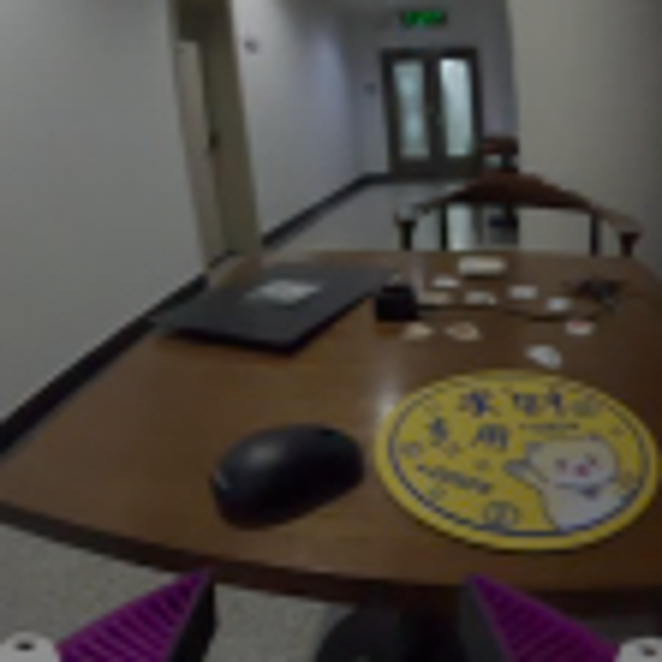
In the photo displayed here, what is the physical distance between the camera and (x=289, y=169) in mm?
4568

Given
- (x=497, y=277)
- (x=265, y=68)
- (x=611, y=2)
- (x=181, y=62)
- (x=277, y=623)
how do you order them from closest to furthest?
(x=497, y=277)
(x=277, y=623)
(x=611, y=2)
(x=181, y=62)
(x=265, y=68)

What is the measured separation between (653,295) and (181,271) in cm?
274.8

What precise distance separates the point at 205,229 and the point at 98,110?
149.6 centimetres

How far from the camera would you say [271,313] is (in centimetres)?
64.3

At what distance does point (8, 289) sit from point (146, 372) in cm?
162.5

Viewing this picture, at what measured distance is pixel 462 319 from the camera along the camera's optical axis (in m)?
0.598

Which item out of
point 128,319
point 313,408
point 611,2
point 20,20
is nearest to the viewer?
point 313,408

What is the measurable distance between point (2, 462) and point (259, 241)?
8.738 ft

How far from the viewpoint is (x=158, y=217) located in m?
2.753

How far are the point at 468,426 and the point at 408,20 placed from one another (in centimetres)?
691.1

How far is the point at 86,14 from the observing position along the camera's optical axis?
194.6 cm

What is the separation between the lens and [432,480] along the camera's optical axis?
337mm

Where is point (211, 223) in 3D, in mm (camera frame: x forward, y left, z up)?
(3714, 867, 800)

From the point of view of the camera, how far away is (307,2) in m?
4.724

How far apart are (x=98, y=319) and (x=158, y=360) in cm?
195.9

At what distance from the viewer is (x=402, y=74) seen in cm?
618.6

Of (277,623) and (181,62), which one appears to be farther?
(181,62)

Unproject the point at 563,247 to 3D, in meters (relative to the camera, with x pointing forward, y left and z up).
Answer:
(1.795, -0.858, 0.329)

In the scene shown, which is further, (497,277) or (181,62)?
(181,62)

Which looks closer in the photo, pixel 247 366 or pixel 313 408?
pixel 313 408

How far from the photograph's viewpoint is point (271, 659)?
918 millimetres

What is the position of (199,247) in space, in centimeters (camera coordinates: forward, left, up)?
(322.3, 82.7, 54.3)
